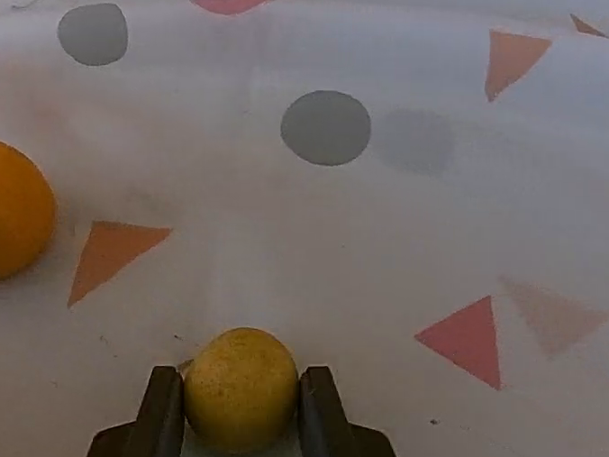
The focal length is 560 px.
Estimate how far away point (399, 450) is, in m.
0.118
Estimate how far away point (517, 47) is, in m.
0.175
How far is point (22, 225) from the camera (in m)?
0.141
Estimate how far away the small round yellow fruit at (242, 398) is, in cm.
11.9
